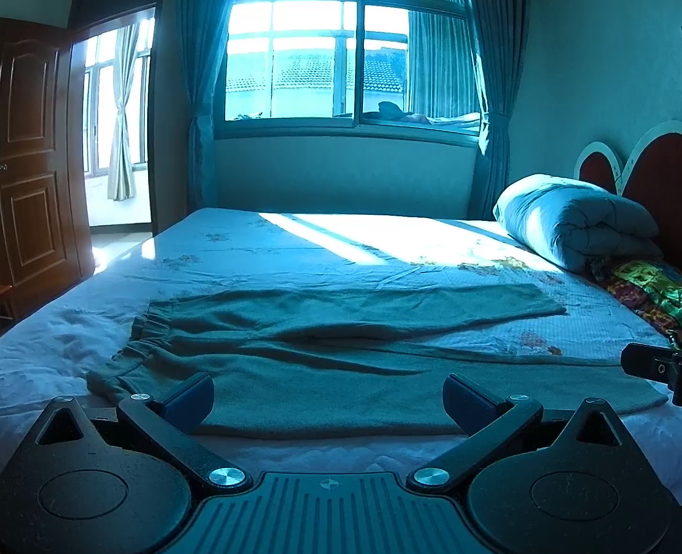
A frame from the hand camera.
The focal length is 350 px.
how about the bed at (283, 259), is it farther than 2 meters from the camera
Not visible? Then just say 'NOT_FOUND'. No.
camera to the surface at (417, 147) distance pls 1.96 meters.
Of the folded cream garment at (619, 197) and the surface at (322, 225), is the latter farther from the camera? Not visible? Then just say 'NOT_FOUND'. NOT_FOUND
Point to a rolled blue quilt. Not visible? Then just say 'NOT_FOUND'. (572, 221)
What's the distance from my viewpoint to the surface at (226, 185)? 1.93 meters.
